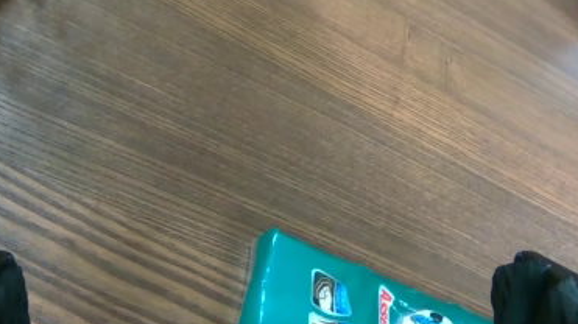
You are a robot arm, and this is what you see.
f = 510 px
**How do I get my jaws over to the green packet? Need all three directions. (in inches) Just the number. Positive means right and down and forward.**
1.1, 3.6, 2.6

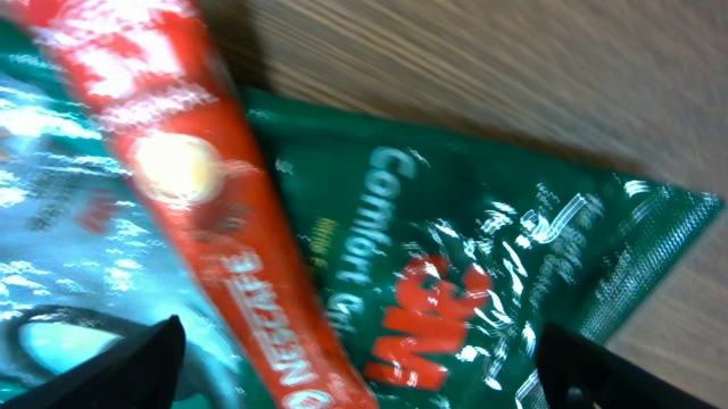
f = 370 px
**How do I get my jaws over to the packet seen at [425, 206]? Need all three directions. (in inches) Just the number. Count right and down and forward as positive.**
0.8, -0.9, 1.2

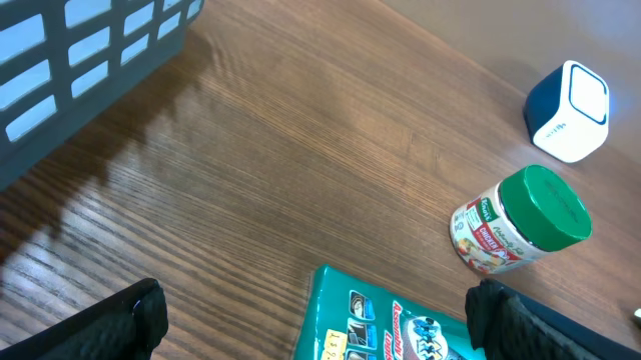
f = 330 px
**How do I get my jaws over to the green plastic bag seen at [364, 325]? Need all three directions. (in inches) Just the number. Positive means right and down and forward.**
1.1, 3.7, 2.7

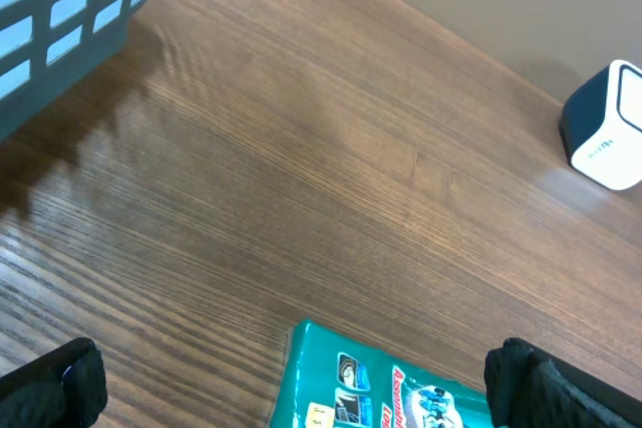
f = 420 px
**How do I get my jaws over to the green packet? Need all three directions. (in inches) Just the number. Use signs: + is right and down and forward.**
1.1, 3.6, 2.6

